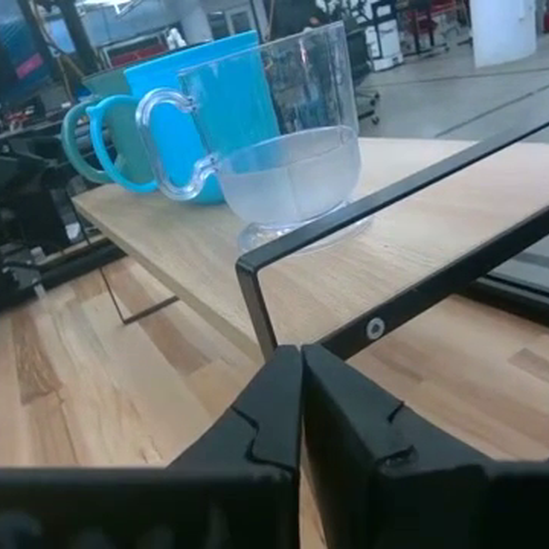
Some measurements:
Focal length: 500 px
[INFO] the blue mug alignment move from the gripper's centerline (centimetres): 7.2 left, 6.5 up
[INFO] the blue mug distance to camera (centimetres): 30.5
